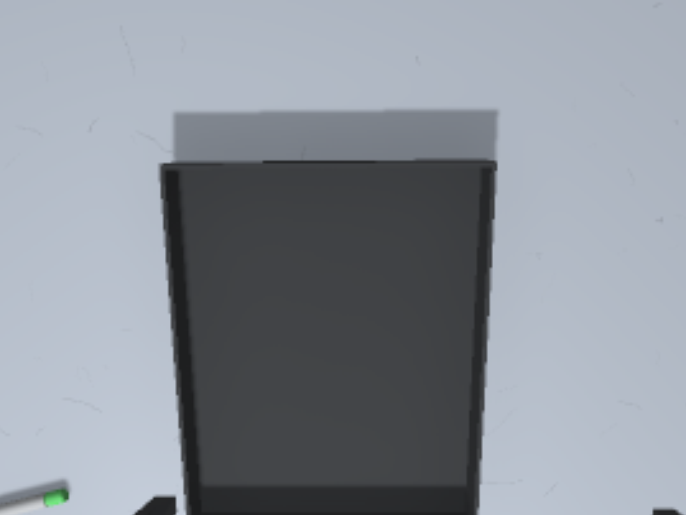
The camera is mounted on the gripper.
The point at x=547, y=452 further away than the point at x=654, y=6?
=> Yes.
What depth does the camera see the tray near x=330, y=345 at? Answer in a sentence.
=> The scene depth at the tray near x=330, y=345 is 363 mm.
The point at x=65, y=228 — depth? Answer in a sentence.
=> Relative to the camera, the point at x=65, y=228 sits at a depth of 354 mm.
